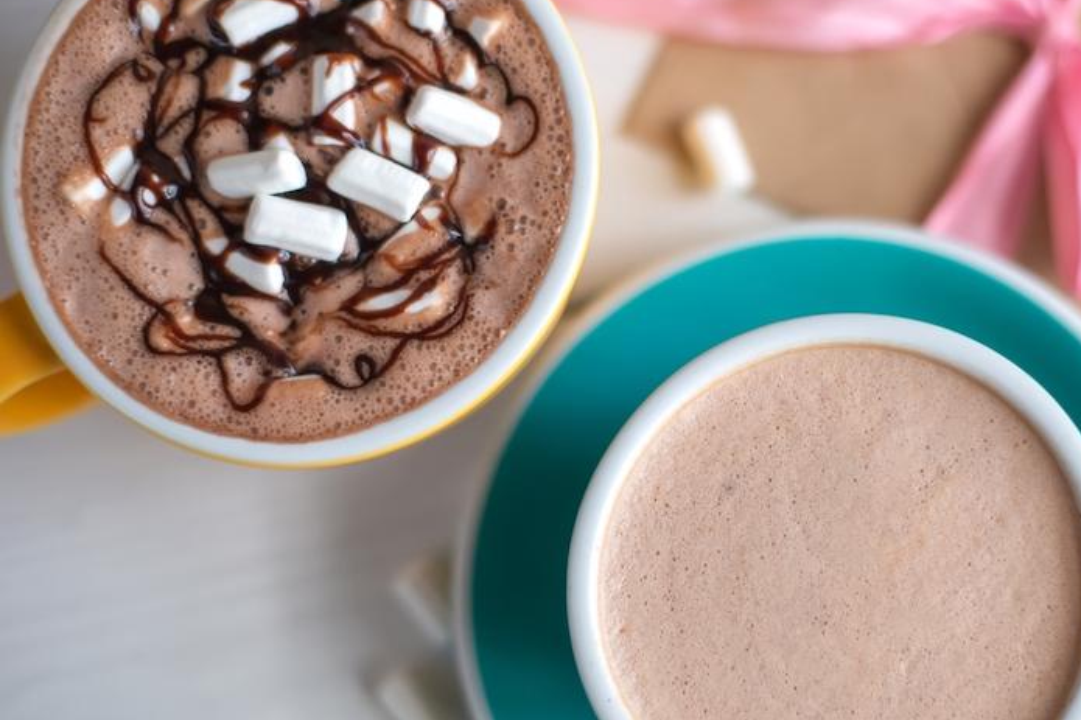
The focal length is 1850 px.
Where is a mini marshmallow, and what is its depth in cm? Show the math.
Location: (297, 227)
Opposite edges: (248, 216), (347, 238)
Apparent size = √((347 − 248)² + (238 − 216)²) = 101 px
Real size ≈ 1.8 cm
Distance = focal length × real size ÷ apparent size = 1850 × 1.8 ÷ 101 = 33.0 cm
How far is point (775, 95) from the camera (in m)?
0.41
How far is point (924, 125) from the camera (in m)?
0.41
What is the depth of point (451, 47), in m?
0.33
